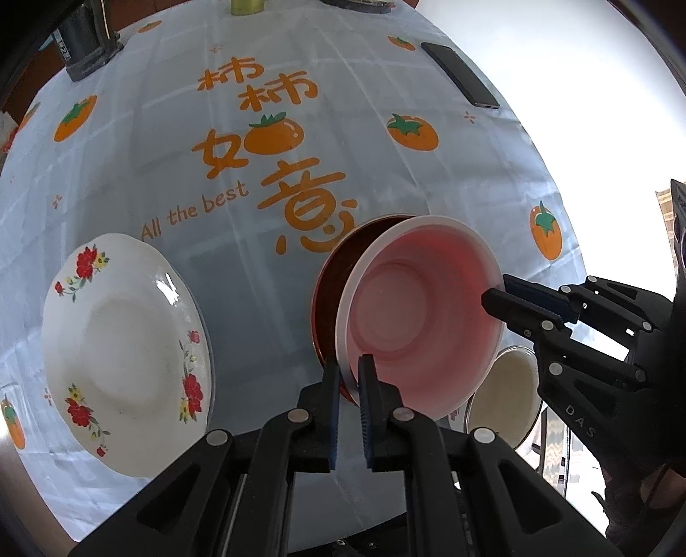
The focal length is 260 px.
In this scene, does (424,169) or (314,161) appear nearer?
(314,161)

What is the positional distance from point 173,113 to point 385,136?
0.23 m

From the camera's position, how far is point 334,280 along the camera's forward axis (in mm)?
146

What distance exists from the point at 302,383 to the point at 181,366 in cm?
9.1

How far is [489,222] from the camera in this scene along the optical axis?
25.1 centimetres

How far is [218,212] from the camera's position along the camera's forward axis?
0.19 m

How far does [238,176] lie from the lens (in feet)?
0.64

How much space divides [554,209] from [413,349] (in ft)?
1.11

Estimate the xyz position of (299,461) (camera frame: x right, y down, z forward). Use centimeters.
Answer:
(-1.4, 5.0, 6.7)

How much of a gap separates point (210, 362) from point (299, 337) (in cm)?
7.2

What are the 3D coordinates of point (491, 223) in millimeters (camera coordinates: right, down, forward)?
(161, -79, 252)

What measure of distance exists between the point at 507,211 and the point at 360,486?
0.33 meters

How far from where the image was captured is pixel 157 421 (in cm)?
14.2

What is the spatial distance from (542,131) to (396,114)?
0.35 m

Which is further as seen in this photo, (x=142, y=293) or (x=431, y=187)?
(x=431, y=187)

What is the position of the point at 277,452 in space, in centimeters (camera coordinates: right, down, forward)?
(-1.9, 4.4, 6.2)

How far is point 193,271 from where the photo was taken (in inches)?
7.10

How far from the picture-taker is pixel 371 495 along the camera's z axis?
0.19 metres

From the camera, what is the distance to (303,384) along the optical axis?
0.19m

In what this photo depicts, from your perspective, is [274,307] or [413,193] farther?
[413,193]

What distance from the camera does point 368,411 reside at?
0.08m
